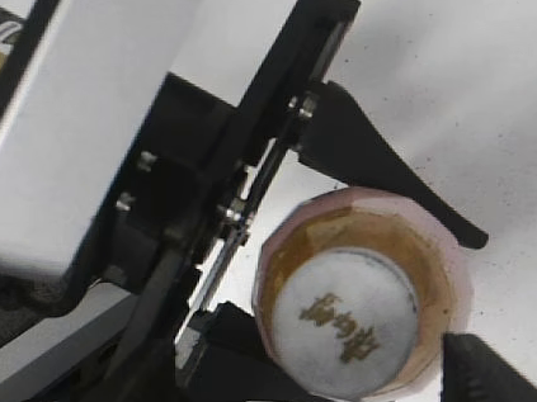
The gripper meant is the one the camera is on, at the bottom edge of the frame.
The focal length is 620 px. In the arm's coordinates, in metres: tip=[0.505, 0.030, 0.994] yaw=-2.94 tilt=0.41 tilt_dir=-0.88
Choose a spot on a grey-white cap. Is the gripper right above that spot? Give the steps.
Grey-white cap: at (345, 322)
Going straight down, the gripper lands at: (313, 379)
Error right in the image ≈ 0.007 m
Error up in the image ≈ 0.012 m
Image right, in the arm's axes = (cos(yaw), sin(yaw)) = (cos(-2.94), sin(-2.94)) = (-0.980, -0.200)
Image up, in the arm's axes = (-sin(yaw), cos(yaw)) = (0.200, -0.980)
Move = error right × image right + error up × image up = 0.007 × (-0.980, -0.200) + 0.012 × (0.200, -0.980) = (-0.004, -0.013) m
Target = tip + move = (0.505, 0.030) + (-0.004, -0.013) = (0.501, 0.017) m
Length of the move = √((-0.004)² + (-0.013)²) = 0.014 m
Lined up (within 0.02 m)? 0.014 < 0.02, so yes
